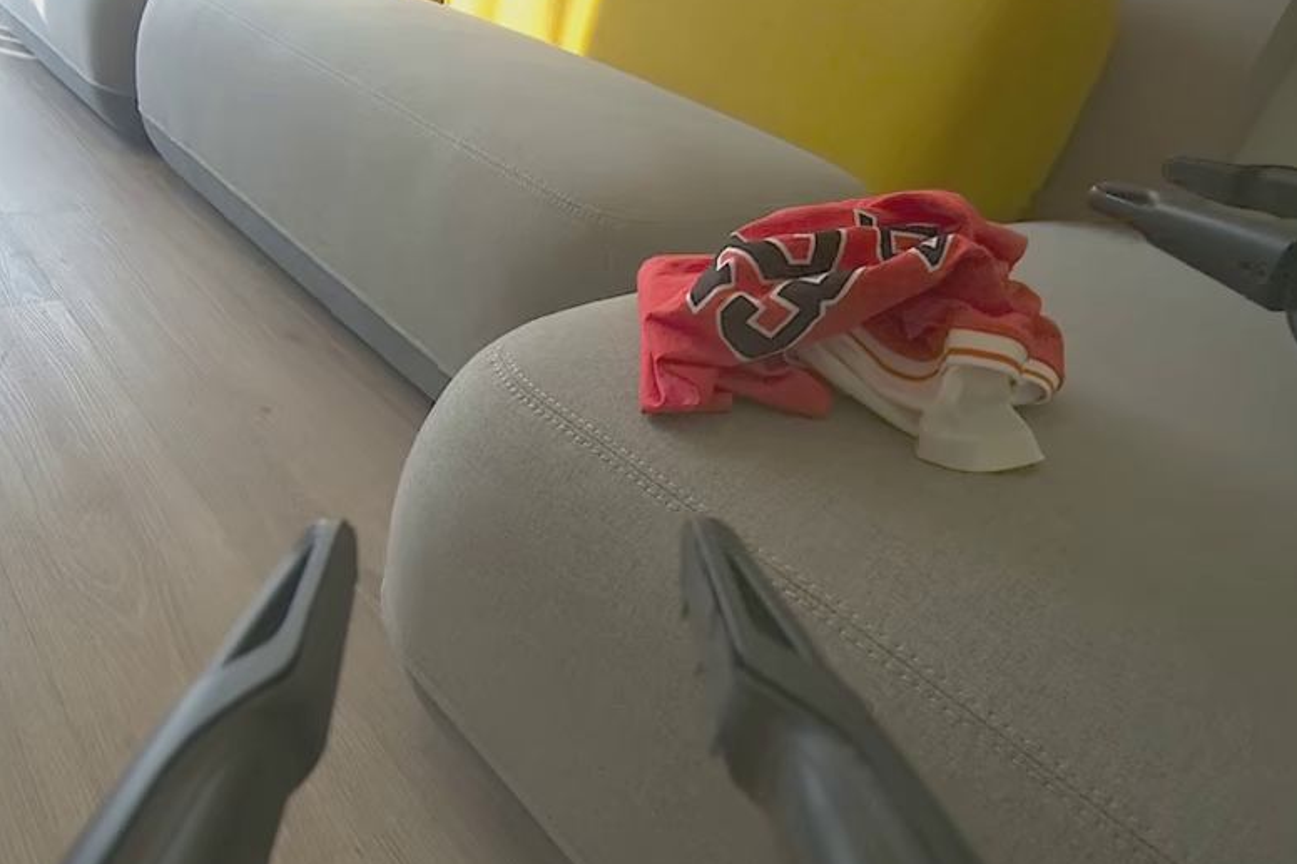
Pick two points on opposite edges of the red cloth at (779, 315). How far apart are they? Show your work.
Real span ≈ 17.6 cm
Edge pixels: (641, 338), (1011, 278)
Span in pixels = sqrt((1011 - 641)^2 + (338 - 278)^2) = 375 px
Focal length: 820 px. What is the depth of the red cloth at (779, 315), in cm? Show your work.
Depth = focal length * real span / span in pixels = 820 * 17.6 / 375 = 38.5 cm
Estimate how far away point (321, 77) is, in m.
1.008
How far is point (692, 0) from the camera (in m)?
1.227
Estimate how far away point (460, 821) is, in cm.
58.9
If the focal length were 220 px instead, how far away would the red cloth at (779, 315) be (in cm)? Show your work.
Depth = focal length * real span / span in pixels = 220 * 17.6 / 375 = 10.3 cm
